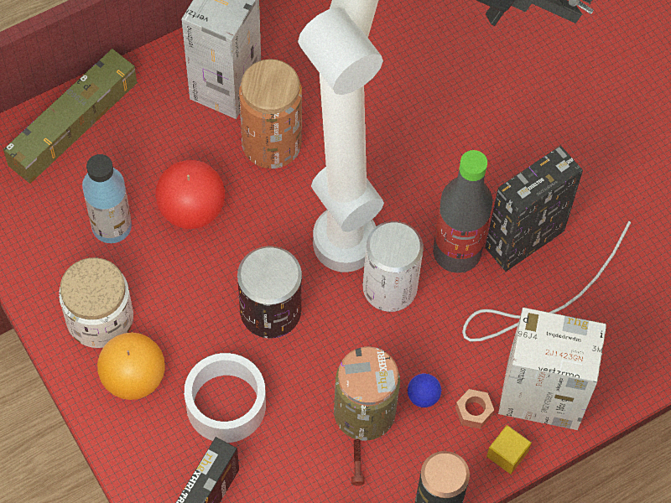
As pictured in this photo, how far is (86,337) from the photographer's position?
2.158 metres

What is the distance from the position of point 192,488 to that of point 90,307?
0.244 meters

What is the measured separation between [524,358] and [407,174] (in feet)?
1.202

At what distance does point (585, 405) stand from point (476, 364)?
6.37 inches

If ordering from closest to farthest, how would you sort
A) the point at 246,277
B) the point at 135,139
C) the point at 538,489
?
the point at 246,277
the point at 135,139
the point at 538,489

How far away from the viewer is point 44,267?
223.3 cm

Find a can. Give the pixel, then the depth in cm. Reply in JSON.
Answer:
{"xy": [392, 266], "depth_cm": 210.9}

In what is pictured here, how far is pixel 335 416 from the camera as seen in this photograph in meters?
2.143

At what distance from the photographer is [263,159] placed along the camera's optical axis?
2.272 m

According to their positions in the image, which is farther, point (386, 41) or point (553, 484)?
point (553, 484)

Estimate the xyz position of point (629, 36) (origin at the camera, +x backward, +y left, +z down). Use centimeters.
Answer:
(-239.1, -38.2, -28.0)

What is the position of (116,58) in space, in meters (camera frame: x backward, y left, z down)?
(-2.310, 0.275, -0.243)

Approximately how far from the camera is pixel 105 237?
2.236 metres

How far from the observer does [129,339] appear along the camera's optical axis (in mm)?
2122

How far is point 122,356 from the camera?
210.9cm

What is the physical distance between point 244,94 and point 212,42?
0.074 m

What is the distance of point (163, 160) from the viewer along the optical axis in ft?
7.544
